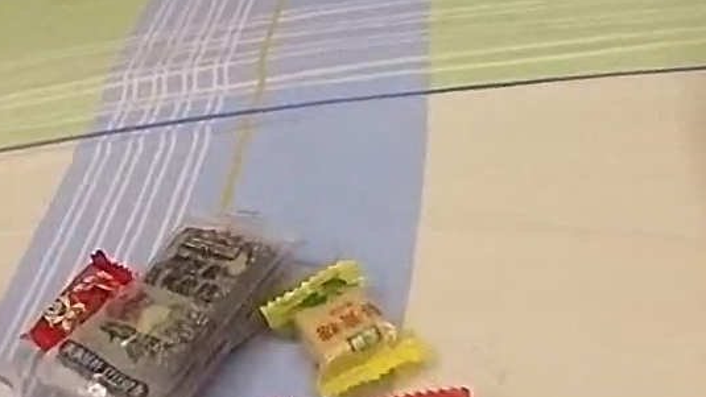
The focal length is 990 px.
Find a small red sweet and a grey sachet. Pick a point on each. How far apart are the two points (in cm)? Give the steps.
Small red sweet: pixel (77, 298), depth ≈ 29.7 cm
Grey sachet: pixel (170, 333), depth ≈ 27.3 cm
Offset in the image plane ≈ 3.6 cm
Depth offset = 29.7 − 27.3 = 2.4 cm
Total distance = √(offset in the image plane² + depth offset²) = √(3.6² + 2.4²) = 4.3 cm
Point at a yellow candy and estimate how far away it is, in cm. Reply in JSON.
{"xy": [349, 333], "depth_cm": 27.1}
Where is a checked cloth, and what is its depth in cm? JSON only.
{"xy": [632, 228], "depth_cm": 29.6}
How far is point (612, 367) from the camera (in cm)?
25.8
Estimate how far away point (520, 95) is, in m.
0.359
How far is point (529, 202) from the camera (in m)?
0.315
